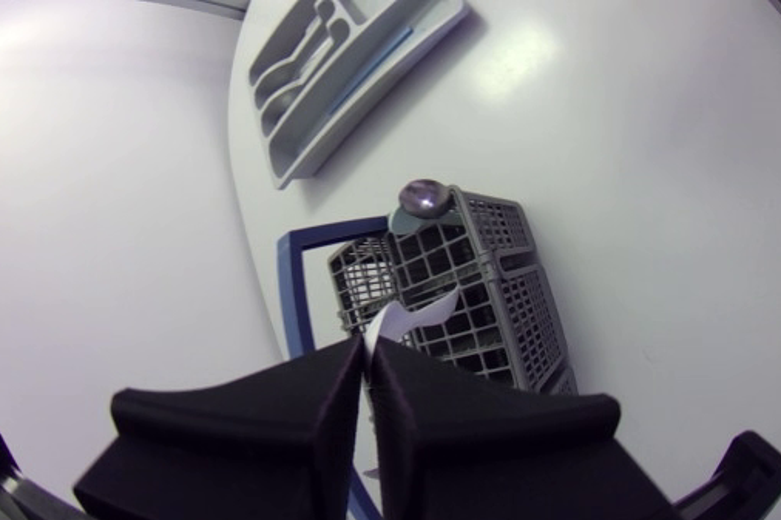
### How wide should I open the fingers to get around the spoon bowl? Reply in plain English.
3.4 cm wide.

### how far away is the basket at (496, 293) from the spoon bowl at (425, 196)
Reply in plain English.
Looks like 7.5 cm.

